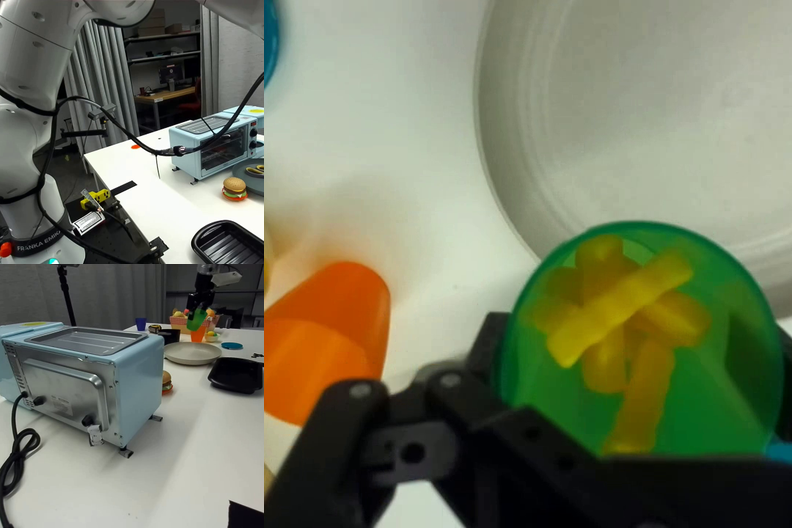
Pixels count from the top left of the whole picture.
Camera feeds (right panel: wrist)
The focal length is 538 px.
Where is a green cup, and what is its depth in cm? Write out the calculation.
Pixel: (704, 417)
Edge pixels: (507, 336), (779, 341)
Size in pixels = √((779 - 507)² + (341 - 336)²) = 272 px
Physical size ≈ 6.9 cm
Depth = focal length · physical size / size in pixels = 538 · 6.9 / 272 = 13.6 cm
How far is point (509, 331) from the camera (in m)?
0.143
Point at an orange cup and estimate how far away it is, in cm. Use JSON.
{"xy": [312, 337], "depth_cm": 27.6}
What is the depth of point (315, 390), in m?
0.295
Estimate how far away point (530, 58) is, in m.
0.264
